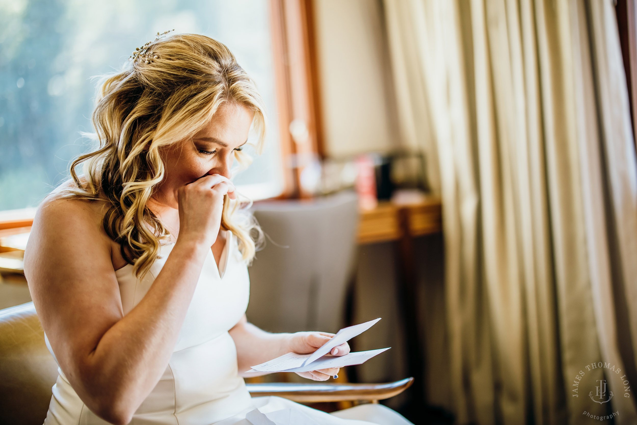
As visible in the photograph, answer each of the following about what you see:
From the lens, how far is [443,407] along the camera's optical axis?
201cm

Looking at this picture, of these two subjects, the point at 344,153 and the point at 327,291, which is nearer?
the point at 327,291

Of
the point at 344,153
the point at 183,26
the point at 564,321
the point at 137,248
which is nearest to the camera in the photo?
the point at 137,248

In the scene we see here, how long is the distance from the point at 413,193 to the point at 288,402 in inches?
52.4

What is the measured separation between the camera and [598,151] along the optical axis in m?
1.24

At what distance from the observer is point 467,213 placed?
1.74 m

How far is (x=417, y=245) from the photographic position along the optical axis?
224 centimetres

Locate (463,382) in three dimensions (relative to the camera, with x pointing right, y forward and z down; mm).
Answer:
(592, 1808, 694)

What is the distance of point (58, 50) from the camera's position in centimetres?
153

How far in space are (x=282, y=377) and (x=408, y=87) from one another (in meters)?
1.39

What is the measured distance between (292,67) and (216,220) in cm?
165

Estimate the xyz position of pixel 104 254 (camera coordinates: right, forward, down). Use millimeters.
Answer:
(-316, 655, 61)

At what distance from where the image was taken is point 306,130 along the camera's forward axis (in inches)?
86.4

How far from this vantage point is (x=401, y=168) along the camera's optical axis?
7.04 feet

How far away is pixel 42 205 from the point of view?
67 cm

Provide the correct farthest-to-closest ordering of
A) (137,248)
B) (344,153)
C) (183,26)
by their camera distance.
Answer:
(344,153) → (183,26) → (137,248)

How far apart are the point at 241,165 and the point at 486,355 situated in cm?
130

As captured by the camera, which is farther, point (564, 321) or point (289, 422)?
point (564, 321)

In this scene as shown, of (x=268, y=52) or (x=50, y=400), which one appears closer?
(x=50, y=400)

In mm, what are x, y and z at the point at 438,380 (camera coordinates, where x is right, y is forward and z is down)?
(554, 2037, 772)

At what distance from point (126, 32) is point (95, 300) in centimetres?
146

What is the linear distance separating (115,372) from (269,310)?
871 mm

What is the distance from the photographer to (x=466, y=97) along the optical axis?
1690 mm
